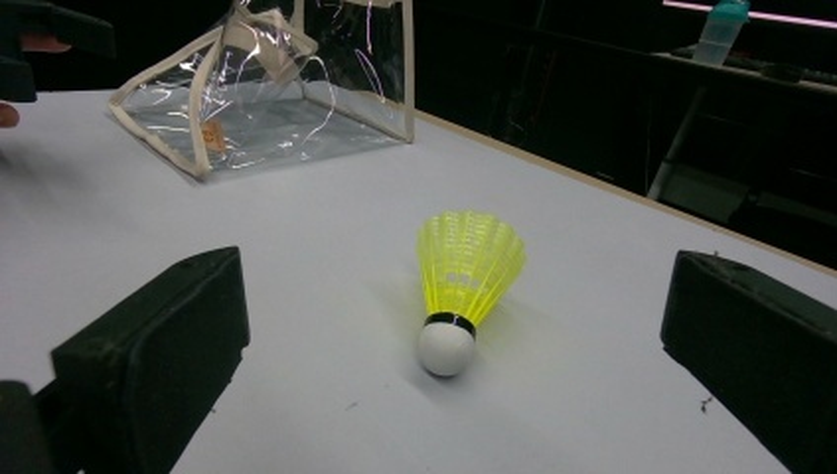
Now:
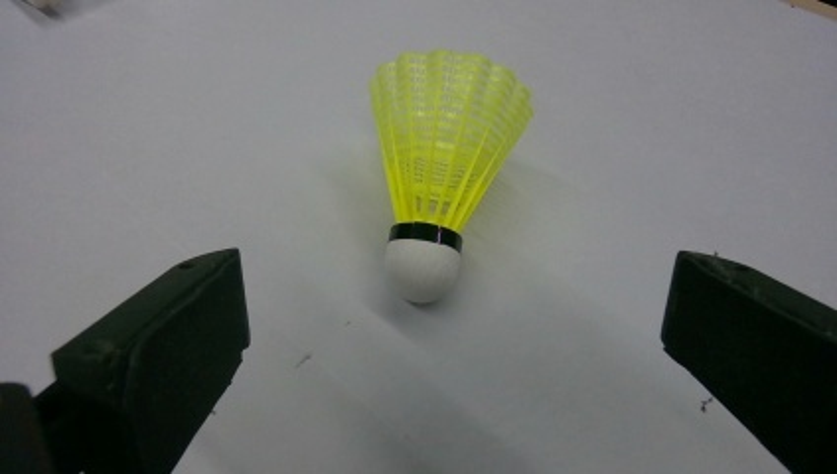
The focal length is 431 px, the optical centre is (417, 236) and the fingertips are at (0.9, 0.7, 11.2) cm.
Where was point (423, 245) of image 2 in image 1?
[450, 327]
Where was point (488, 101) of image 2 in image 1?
[496, 243]
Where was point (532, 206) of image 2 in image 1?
[527, 329]
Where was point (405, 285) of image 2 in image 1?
[434, 355]
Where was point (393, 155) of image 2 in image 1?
[432, 271]
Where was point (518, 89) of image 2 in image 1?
[516, 239]
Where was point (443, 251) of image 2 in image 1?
[463, 333]
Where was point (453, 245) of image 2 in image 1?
[470, 332]
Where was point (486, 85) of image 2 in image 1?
[495, 233]
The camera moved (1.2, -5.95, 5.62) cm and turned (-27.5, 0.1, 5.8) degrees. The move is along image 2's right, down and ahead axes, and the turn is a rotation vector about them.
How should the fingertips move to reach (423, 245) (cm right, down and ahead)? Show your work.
Match in image 1: (450, 327)
Lens distortion: small
Corrected for the turn = (450, 327) rotated by (27.5, -0.1, -5.8) degrees = (448, 112)
Parallax in y = 112 - 245 = -133 px
Pixels from centre = 112 - 236 = -124 px
Depth = (focal length × move down - pixels from centre × move ahead) / parallax = (431 × (-5.95) - (-124) × 5.62) / (-133) = (-2564.45 - (-696.88)) / (-133) = -1867.57 / (-133) = 14.0 cm
Right of the camera = (x - centre x) × depth / focal length = (423 - 417) × 14.0 / 431 = 0.2 cm
Down from the camera = (y - centre y) × depth / focal length = (245 - 236) × 14.0 / 431 = 0.3 cm
Offset = (right, down, depth) - fingertips = (0.2, 0.3, 14.0) - (0.9, 0.7, 11.2) = (-0.7, -0.4, 2.8) cm
Would closing now pinch that exact spot? no
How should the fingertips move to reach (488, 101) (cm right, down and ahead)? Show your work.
Match in image 1: (496, 243)
Lens distortion: small
Corrected for the turn = (496, 243) rotated by (27.5, -0.1, -5.8) degrees = (494, 11)
Parallax in y = 11 - 101 = -90 px
Pixels from centre = 11 - 236 = -225 px
Depth = (focal length × move down - pixels from centre × move ahead) / parallax = (431 × (-5.95) - (-225) × 5.62) / (-90) = (-2564.45 - (-1264.5)) / (-90) = -1299.95 / (-90) = 14.4 cm
Right of the camera = (x - centre x) × depth / focal length = (488 - 417) × 14.4 / 431 = 2.4 cm
Down from the camera = (y - centre y) × depth / focal length = (101 - 236) × 14.4 / 431 = -4.5 cm
Offset = (right, down, depth) - fingertips = (2.4, -4.5, 14.4) - (0.9, 0.7, 11.2) = (1.5, -5.2, 3.2) cm
Would closing now pinch that exact spot? no
